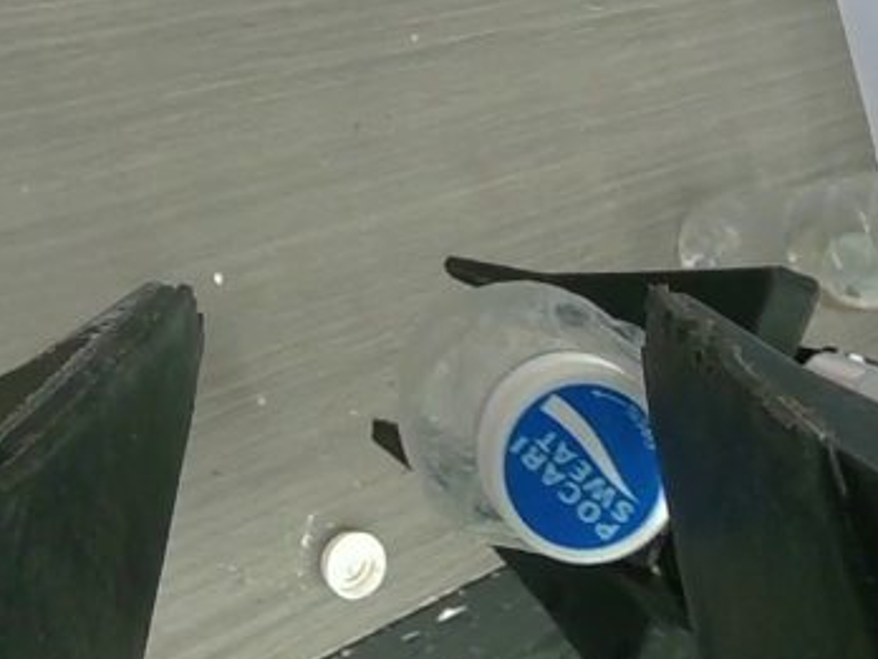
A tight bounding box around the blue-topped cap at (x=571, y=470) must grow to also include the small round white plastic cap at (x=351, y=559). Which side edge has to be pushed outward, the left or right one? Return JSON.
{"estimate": "left"}
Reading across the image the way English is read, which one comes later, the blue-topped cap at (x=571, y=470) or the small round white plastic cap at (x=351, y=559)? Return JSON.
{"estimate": "the blue-topped cap"}
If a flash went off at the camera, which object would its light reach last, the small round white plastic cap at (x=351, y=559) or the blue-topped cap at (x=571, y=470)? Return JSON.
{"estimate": "the small round white plastic cap"}
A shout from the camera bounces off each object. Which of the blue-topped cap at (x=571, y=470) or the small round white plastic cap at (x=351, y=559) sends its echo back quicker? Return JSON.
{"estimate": "the blue-topped cap"}
